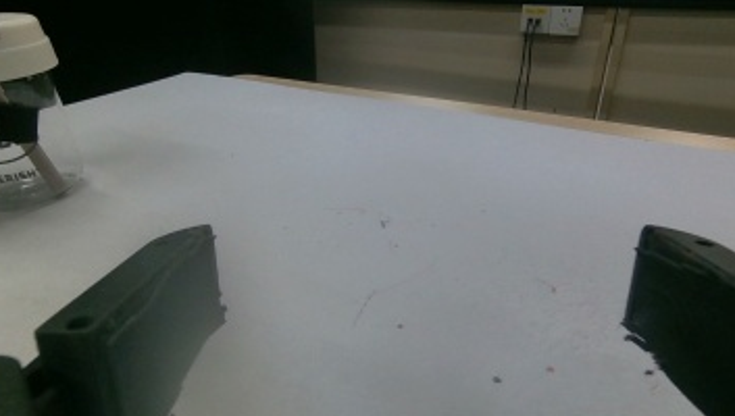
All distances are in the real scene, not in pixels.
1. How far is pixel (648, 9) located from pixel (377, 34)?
That's roughly 82.2 cm.
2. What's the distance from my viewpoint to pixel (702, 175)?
Roughly 31.4 cm.
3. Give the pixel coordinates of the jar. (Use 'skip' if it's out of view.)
(1, 111)
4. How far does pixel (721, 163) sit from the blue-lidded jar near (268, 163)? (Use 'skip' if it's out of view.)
skip
